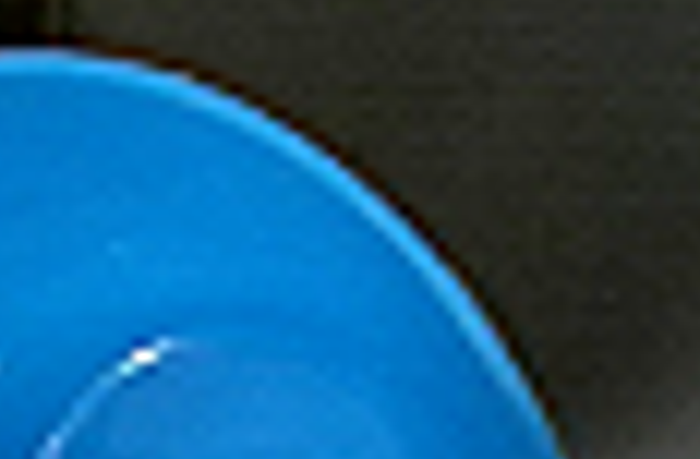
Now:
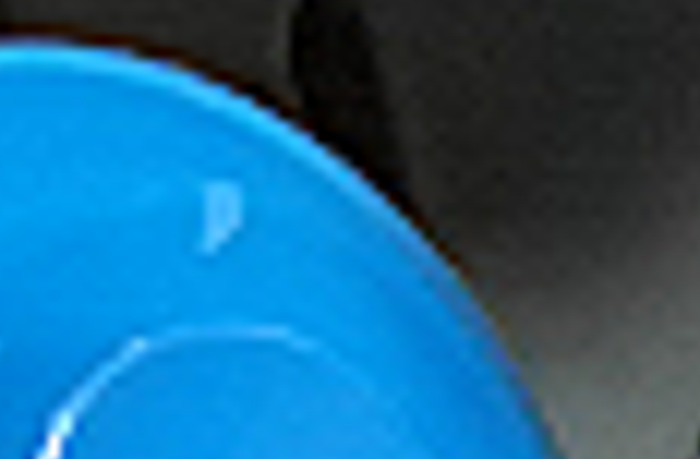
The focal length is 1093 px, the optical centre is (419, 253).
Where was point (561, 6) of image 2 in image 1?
[633, 277]
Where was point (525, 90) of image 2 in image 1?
[592, 356]
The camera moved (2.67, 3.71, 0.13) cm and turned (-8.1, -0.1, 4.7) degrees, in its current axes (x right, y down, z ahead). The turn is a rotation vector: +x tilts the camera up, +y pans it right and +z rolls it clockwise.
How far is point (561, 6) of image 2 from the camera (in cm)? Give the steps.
In image 1: (633, 277)
Lens distortion: small
Corrected for the turn = (633, 277) rotated by (8.1, 0.1, -4.7) degrees = (632, 104)
Parallax in y = 104 − 6 = 98 px
Pixels from centre = 104 − 253 = -149 px
Depth = (focal length × move down − pixels from centre × move ahead) ÷ parallax = (1093 × 3.71 − (-149) × 0.13) ÷ 98 = (4055.03 − (-19.37)) ÷ 98 = 4074.4 ÷ 98 = 41.6 cm
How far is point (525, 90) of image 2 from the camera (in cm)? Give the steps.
In image 1: (592, 356)
Lens distortion: small
Corrected for the turn = (592, 356) rotated by (8.1, 0.1, -4.7) degrees = (595, 187)
Parallax in y = 187 − 90 = 97 px
Pixels from centre = 187 − 253 = -66 px
Depth = (focal length × move down − pixels from centre × move ahead) ÷ parallax = (1093 × 3.71 − (-66) × 0.13) ÷ 97 = (4055.03 − (-8.58)) ÷ 97 = 4063.61 ÷ 97 = 41.9 cm
